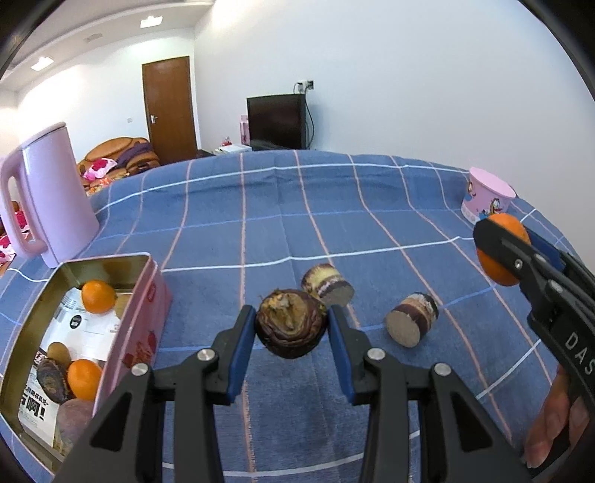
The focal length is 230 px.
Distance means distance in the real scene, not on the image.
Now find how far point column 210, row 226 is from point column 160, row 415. 25.1 centimetres
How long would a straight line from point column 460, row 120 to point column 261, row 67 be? 176.8 centimetres
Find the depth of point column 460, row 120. 67.9 centimetres
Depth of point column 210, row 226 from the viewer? 28.1 centimetres
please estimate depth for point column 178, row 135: 330.9 centimetres
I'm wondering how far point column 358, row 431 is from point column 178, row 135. 441.4 centimetres
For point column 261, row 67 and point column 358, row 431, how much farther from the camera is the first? 146.1 centimetres
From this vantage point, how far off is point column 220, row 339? 8.6 centimetres
